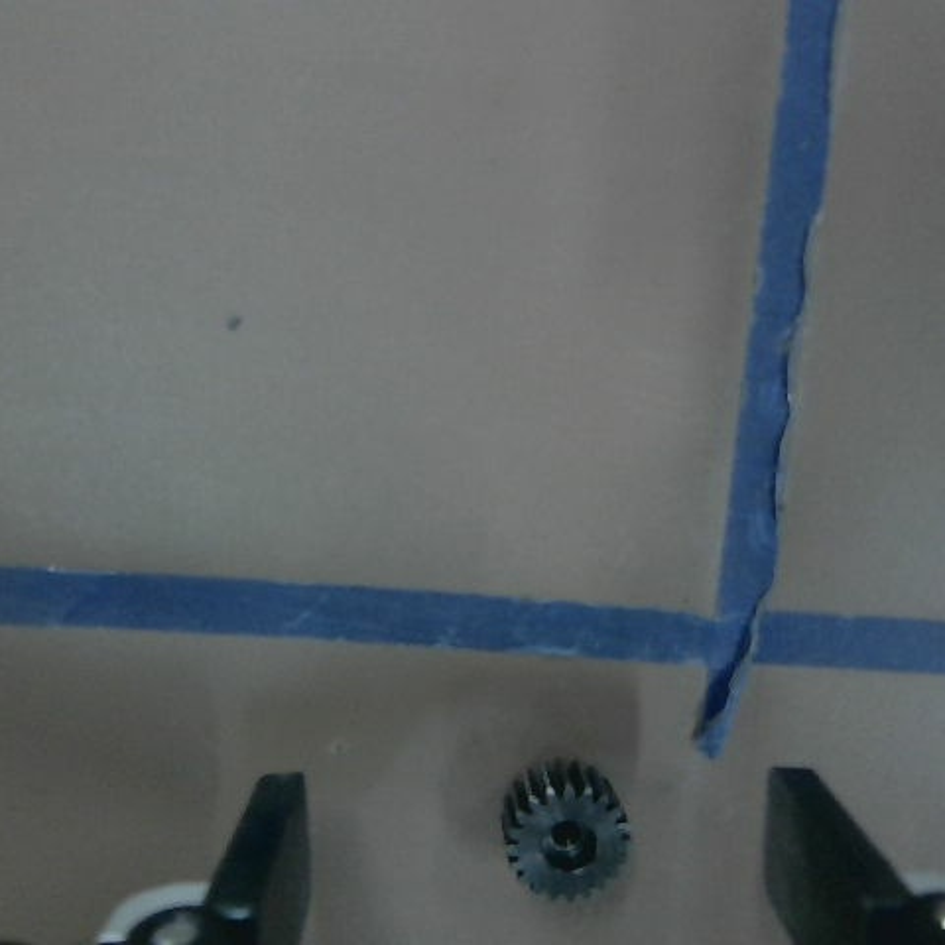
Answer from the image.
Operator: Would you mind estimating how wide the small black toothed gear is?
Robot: around 0.8 inches
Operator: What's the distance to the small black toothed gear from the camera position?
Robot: around 6.3 inches
